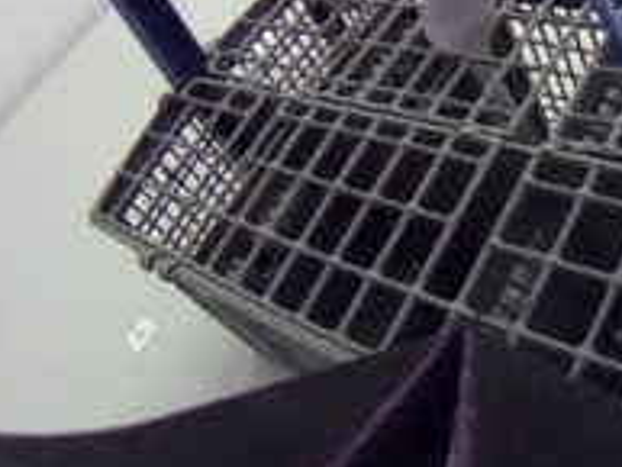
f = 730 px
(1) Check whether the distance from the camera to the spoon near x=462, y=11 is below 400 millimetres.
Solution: Yes
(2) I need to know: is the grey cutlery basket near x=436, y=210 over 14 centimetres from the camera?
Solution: Yes
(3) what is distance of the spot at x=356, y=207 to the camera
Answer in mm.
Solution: 218 millimetres
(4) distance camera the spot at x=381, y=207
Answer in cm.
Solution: 20.9 centimetres
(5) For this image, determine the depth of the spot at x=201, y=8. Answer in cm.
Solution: 60.5 centimetres
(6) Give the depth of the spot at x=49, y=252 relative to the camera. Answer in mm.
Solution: 507 millimetres
